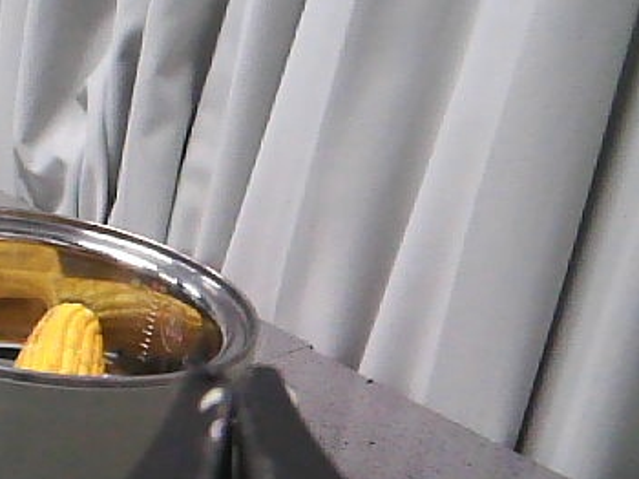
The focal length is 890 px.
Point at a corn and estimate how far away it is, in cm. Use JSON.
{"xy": [62, 344], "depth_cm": 49.4}
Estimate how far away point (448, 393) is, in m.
0.767
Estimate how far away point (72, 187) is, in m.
1.055
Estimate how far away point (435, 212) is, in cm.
77.2
